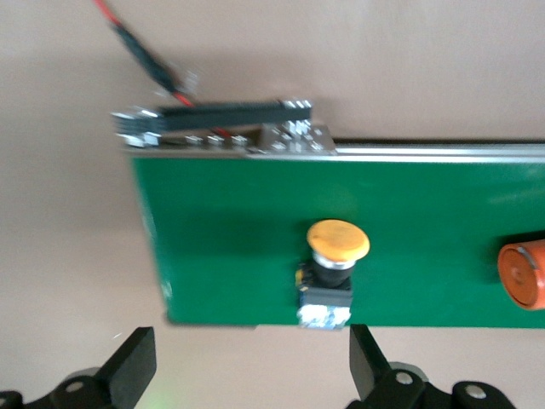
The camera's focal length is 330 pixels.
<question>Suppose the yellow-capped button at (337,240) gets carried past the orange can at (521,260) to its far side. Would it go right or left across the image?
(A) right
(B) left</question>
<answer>A</answer>
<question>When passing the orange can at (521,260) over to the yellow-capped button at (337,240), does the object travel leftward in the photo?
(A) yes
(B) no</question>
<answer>A</answer>
